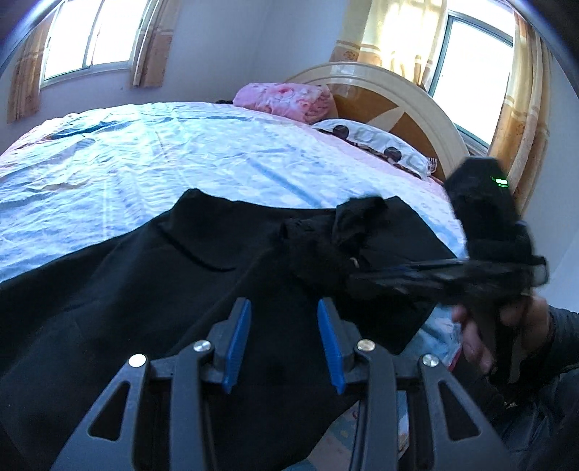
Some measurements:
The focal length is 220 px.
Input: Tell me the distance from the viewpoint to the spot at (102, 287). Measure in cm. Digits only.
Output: 11.5
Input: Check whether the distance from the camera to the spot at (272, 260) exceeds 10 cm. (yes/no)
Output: Yes.
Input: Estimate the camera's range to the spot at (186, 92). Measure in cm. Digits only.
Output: 161.9
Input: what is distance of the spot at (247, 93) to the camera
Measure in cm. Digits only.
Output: 115.8
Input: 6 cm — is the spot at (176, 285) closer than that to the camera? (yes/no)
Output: No.
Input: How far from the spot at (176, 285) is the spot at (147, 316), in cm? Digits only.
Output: 3.2
